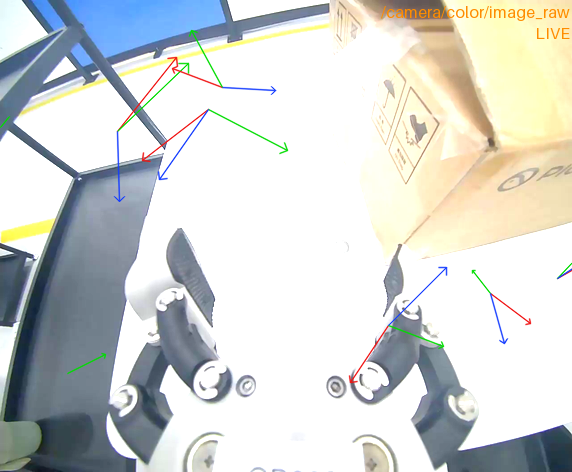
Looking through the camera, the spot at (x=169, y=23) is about 65.3 in away.
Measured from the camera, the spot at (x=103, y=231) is 21.1 in away.
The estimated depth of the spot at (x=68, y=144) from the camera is 56.2 in.
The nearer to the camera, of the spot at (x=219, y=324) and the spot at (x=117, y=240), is the spot at (x=219, y=324).
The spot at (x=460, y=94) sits 3.7 in from the camera.
